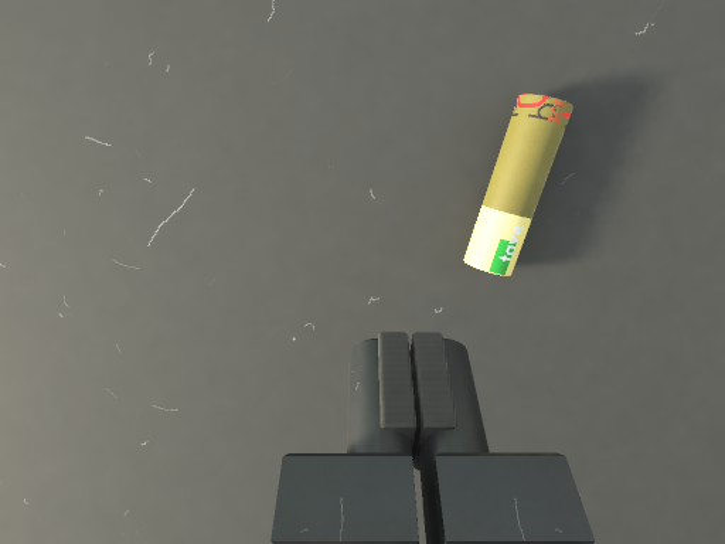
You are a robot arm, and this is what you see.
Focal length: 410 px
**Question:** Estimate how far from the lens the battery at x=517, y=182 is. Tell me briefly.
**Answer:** Maybe 6.3 inches.

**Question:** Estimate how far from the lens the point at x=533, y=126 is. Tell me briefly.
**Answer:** Maybe 6.1 inches.

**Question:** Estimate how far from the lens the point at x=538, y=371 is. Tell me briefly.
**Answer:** Maybe 7.6 inches.

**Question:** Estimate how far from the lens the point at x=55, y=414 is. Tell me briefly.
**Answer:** Maybe 10.5 inches.

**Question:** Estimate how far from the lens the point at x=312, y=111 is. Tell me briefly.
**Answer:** Maybe 7.5 inches.

